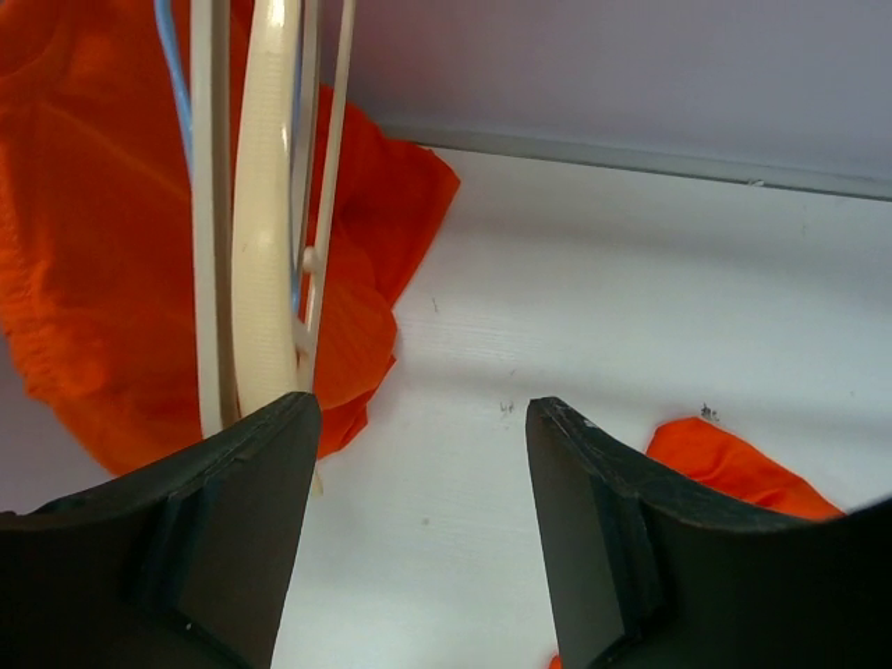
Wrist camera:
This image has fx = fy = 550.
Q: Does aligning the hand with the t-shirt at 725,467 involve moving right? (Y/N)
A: Y.
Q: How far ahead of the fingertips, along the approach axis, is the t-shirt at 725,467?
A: 14.6 centimeters.
